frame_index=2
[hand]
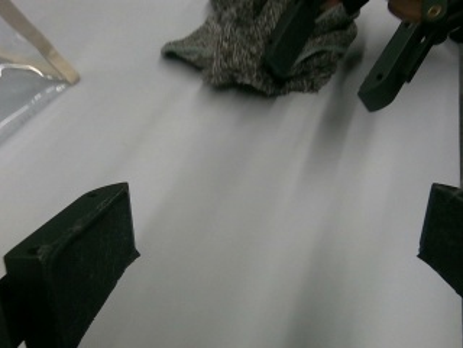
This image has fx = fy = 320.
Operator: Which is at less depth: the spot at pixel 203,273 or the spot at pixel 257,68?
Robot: The spot at pixel 203,273
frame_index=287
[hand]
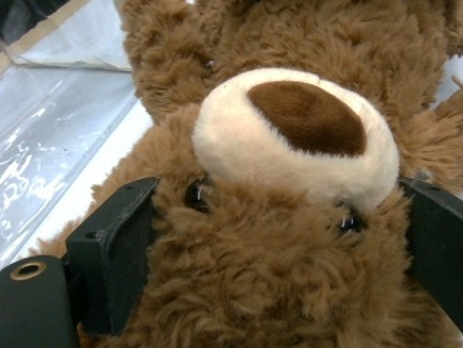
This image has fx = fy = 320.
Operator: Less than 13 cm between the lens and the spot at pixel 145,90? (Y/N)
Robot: N
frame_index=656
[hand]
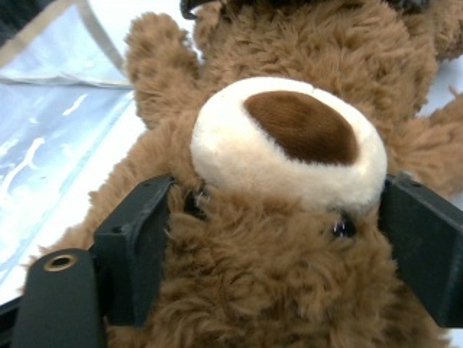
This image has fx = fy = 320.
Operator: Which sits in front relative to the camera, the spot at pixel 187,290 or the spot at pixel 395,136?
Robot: The spot at pixel 187,290
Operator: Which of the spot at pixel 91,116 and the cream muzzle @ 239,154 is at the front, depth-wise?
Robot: The cream muzzle @ 239,154
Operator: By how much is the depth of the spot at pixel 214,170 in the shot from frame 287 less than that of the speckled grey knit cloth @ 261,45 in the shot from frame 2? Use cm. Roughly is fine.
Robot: 13 cm
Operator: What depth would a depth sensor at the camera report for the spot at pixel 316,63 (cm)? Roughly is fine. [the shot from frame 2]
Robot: Approximately 24 cm
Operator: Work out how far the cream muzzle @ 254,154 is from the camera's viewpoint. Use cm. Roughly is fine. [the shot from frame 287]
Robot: Approximately 8 cm
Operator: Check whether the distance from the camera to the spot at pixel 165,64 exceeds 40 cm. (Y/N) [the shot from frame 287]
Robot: N
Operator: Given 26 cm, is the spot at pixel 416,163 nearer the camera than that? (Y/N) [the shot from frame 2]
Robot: Y
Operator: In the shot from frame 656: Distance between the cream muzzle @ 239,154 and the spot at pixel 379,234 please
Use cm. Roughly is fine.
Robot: Approximately 5 cm
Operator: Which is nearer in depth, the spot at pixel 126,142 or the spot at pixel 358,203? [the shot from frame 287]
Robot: The spot at pixel 358,203
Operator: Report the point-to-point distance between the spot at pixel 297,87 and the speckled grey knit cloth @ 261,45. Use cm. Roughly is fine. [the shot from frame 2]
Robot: Approximately 5 cm
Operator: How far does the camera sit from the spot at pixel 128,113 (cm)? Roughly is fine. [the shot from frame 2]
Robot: Approximately 24 cm
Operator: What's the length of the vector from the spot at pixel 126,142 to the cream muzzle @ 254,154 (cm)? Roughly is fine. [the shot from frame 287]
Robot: Approximately 21 cm
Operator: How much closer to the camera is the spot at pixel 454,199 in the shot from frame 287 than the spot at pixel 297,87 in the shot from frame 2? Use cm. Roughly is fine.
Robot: 17 cm
